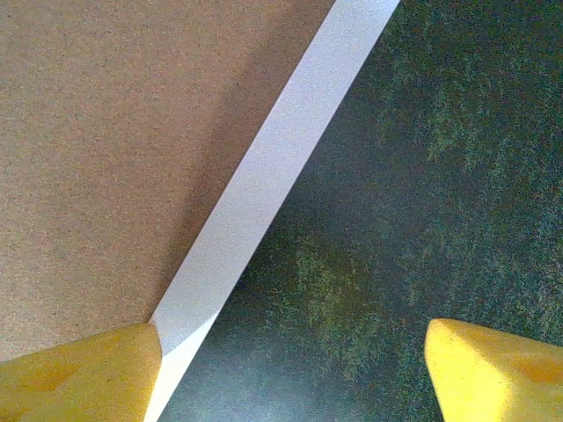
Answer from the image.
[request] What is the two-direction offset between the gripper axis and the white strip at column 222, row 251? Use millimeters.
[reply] left by 19 millimeters, up by 20 millimeters
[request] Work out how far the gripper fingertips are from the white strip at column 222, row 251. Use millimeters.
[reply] 30 millimeters
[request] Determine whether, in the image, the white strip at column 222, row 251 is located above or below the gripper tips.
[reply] above
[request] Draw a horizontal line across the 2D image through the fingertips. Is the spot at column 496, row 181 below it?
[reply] no
